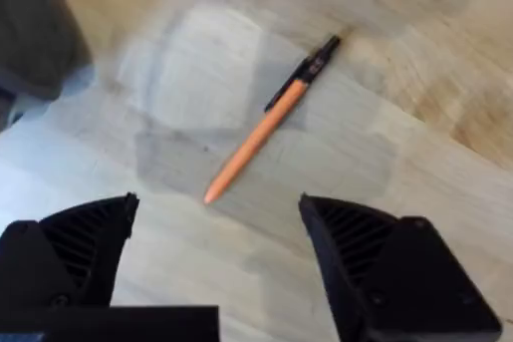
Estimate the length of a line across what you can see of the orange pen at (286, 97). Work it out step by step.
Physical size ≈ 14.9 cm
Edge pixels: (204, 201), (336, 36)
Size in pixels = sqrt((336 - 204)^2 + (201 - 36)^2) = 211 px
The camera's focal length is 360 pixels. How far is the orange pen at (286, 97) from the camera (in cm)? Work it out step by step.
Distance from the camera = focal length * physical size / size in pixels = 360 * 14.9 / 211 = 25.4 cm
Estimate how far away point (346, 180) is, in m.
0.278
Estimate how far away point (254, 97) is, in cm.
25.9
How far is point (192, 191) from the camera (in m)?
0.290
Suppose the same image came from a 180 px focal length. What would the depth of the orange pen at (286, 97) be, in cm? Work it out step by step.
Distance from the camera = focal length * physical size / size in pixels = 180 * 14.9 / 211 = 12.7 cm
